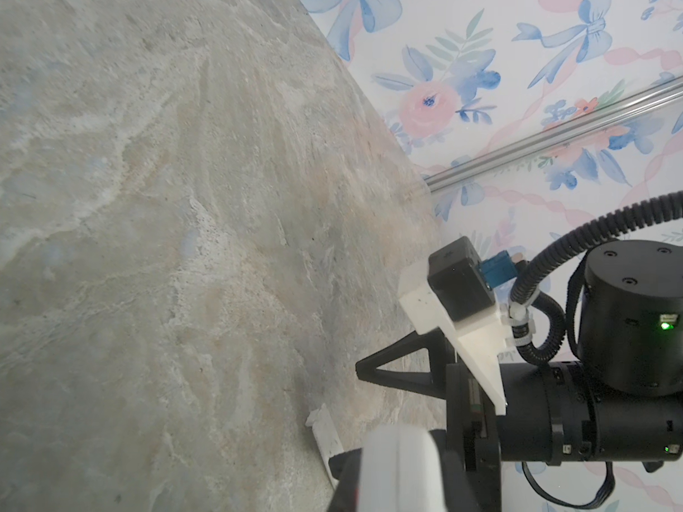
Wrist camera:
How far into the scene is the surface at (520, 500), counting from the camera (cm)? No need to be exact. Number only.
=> 69
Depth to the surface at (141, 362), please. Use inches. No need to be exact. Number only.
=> 7
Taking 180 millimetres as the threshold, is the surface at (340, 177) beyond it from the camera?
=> yes
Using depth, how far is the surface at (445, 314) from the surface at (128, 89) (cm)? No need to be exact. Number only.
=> 21
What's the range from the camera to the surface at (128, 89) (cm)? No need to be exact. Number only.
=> 22
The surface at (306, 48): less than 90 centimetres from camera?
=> yes
